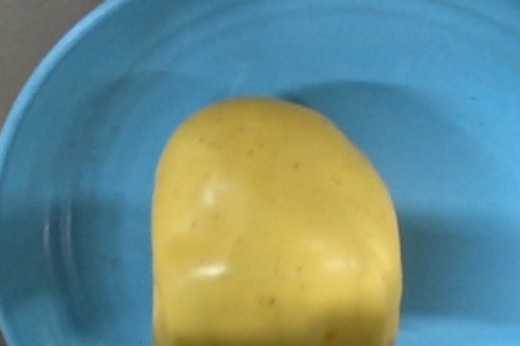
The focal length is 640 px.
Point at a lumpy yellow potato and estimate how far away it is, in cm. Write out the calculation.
Position in the image: (275, 227)
Edges: (154, 278), (399, 272)
Span in pixels = sqrt((399 - 154)^2 + (278 - 272)^2) = 245 px
True span ≈ 5.8 cm
Depth = focal length * true span / span in pixels = 640 * 5.8 / 245 = 15.2 cm
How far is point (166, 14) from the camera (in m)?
0.16
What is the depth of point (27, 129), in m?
0.17
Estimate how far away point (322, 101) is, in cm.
17.0
